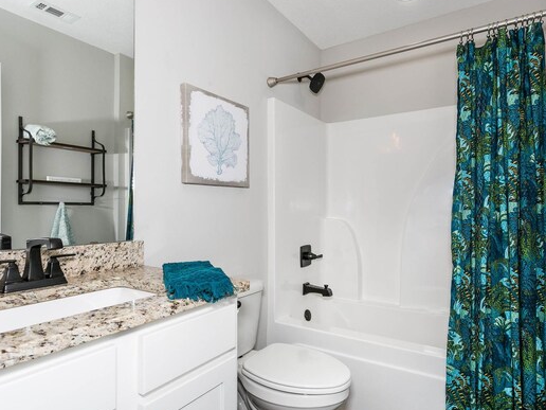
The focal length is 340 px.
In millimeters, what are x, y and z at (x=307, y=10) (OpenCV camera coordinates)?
(240, -1340, 2382)

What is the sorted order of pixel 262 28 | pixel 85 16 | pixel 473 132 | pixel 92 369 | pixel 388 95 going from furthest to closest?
pixel 388 95 > pixel 262 28 > pixel 473 132 > pixel 85 16 > pixel 92 369

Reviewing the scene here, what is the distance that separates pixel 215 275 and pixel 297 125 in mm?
1665

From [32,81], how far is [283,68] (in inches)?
64.7

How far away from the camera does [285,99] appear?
8.13 feet

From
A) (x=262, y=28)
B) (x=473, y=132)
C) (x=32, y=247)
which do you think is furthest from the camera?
(x=262, y=28)

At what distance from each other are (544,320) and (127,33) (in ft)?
7.25

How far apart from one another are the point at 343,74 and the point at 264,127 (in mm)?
1068

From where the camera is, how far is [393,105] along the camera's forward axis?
263cm

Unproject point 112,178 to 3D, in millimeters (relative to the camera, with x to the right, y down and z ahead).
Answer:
(-635, -104, 1387)

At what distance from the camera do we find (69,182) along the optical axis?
4.15ft

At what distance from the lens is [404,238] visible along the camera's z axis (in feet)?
8.26

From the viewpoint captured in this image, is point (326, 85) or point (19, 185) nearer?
point (19, 185)

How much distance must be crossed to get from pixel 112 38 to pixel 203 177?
0.69m

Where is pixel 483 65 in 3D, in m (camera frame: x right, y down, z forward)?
(1.10, -0.73, 1.78)

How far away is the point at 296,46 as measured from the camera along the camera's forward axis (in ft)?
8.61

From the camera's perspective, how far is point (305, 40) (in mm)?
2741

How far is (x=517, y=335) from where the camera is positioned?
61.1 inches

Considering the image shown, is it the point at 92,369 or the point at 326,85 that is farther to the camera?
the point at 326,85

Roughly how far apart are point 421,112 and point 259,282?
1.69m

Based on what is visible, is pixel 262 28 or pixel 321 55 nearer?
pixel 262 28

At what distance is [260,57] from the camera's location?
2226 mm

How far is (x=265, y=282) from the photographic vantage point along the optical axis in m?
2.24
